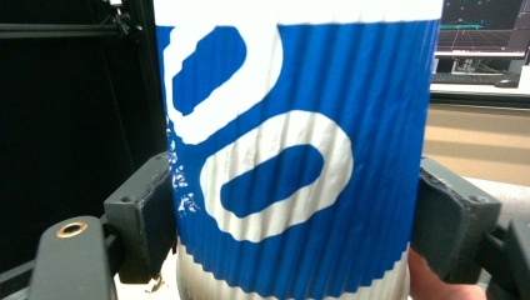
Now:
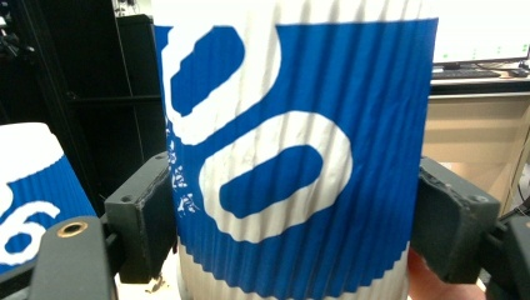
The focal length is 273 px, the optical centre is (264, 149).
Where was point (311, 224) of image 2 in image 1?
moved
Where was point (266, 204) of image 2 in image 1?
moved
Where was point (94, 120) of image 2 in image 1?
hidden
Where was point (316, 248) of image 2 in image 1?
moved
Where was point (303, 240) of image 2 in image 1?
moved
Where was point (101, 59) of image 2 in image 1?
hidden
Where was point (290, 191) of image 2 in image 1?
moved
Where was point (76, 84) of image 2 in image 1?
hidden
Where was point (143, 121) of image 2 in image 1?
hidden
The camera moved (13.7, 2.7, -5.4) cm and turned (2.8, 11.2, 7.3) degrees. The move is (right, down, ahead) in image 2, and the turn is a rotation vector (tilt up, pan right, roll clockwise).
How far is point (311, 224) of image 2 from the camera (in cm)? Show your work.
Match in image 1: it moved, so can't triangulate
Depth ~ 5.5 cm
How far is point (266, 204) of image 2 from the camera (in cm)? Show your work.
Match in image 1: it moved, so can't triangulate
Depth ~ 5.3 cm
